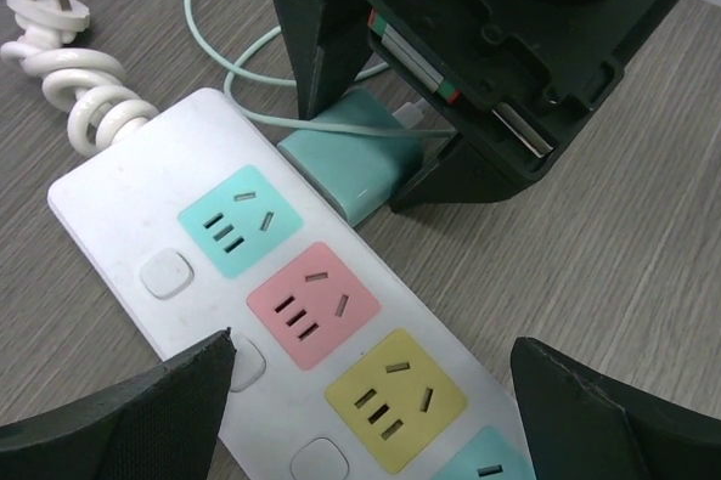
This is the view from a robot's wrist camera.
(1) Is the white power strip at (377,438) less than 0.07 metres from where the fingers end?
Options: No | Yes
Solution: Yes
